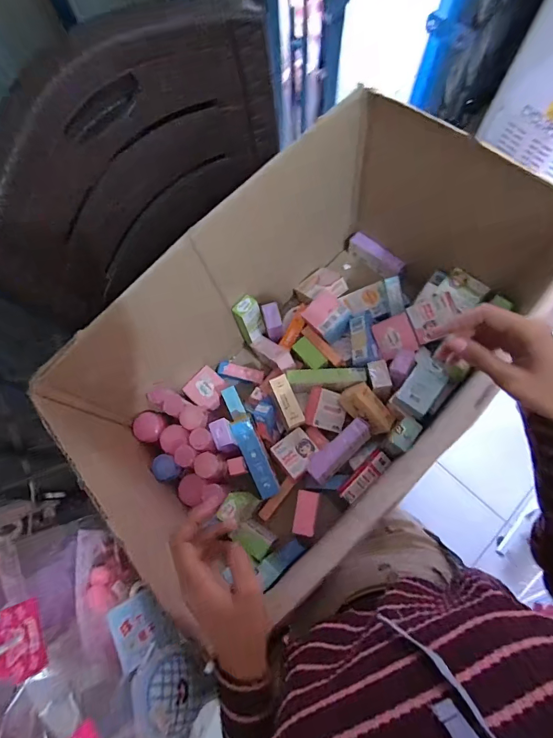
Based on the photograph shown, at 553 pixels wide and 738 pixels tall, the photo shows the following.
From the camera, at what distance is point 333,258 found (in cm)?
74.2

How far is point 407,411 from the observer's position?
56.0cm

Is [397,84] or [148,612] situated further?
[397,84]

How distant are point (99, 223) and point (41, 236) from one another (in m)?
0.07

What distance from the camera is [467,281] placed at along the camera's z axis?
0.59 meters

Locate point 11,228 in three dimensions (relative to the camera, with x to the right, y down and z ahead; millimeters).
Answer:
(-245, -129, 369)

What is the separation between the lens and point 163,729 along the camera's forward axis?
293 mm

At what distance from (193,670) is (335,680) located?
145 millimetres

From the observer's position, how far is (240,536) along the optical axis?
0.56 meters

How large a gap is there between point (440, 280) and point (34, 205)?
1.798 ft

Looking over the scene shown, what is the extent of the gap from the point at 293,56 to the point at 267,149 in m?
0.31

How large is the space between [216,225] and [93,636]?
443 millimetres

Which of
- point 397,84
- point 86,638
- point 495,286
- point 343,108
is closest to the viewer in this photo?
point 86,638

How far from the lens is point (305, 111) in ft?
2.71

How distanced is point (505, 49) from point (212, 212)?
153.9cm

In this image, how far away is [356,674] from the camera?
9.99 inches

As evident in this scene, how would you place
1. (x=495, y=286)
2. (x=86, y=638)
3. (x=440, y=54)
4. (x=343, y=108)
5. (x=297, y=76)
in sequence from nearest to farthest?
(x=86, y=638), (x=343, y=108), (x=495, y=286), (x=297, y=76), (x=440, y=54)

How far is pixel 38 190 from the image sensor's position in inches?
14.98

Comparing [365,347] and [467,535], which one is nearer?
[365,347]

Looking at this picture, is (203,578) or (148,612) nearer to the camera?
(203,578)

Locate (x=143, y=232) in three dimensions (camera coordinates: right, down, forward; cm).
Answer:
(-17.1, -17.5, 51.0)

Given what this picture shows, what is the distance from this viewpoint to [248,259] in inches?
23.04

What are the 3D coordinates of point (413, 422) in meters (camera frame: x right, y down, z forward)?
(0.195, 0.077, 0.550)
